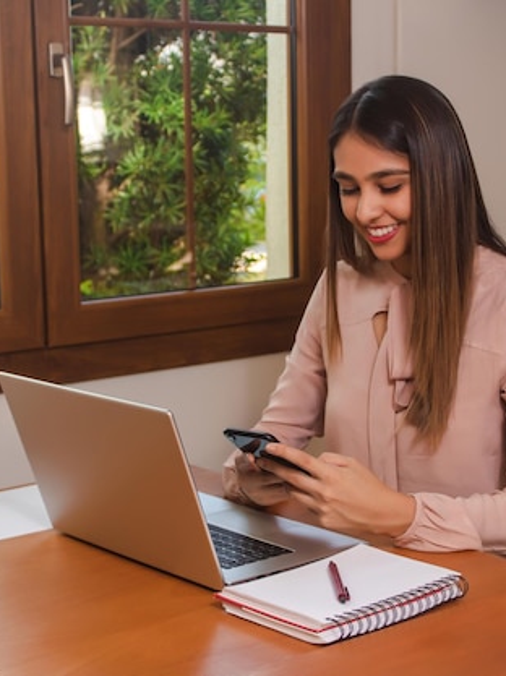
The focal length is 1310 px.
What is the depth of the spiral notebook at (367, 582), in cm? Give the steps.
Edges: (217, 597), (465, 582)
Actual size across the line of sight ≈ 29.0 cm
Apparent size = sqrt((465 - 217)^2 + (597 - 582)^2) = 248 px
Distance = focal length * actual size / apparent size = 1310 * 29.0 / 248 = 153.2 cm
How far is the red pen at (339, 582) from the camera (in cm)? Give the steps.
Edges: (331, 560), (345, 603)
Actual size across the line of sight ≈ 5.4 cm
Apparent size = sqrt((345 - 331)^2 + (603 - 560)^2) = 45 px
Distance = focal length * actual size / apparent size = 1310 * 5.4 / 45 = 157.2 cm
